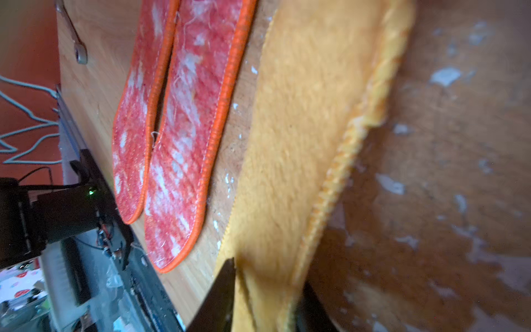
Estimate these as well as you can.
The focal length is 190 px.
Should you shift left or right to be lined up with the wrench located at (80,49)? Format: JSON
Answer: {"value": "left"}
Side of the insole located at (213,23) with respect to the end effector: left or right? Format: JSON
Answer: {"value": "left"}
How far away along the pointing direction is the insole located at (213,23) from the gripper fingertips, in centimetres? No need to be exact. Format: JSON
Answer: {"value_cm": 6}
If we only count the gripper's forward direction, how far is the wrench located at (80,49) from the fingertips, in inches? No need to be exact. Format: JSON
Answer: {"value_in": 9}
